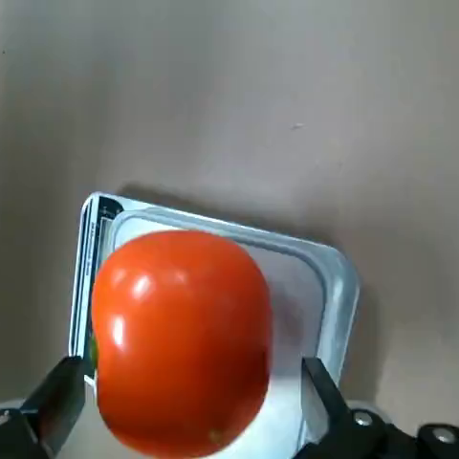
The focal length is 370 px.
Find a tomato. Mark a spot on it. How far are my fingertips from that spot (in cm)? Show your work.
Where the fingertips would meet: at (195, 360), depth: about 15.6 cm
Tomato: at (181, 308), depth: about 12.8 cm
Forward = object depth - fingertip depth = 12.8 - 15.6 = -2.8 cm
Right of the fingertips: about -0.3 cm
Down from the fingertips: about -2.8 cm
Straight-line distance = sqrt(forward^2 + right^2 + down^2) = sqrt((-2.8)^2 + (-0.3)^2 + (-2.8)^2) = 4.0 cm
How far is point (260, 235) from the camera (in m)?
0.193
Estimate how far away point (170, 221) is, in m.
0.214
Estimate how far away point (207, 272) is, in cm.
13.5
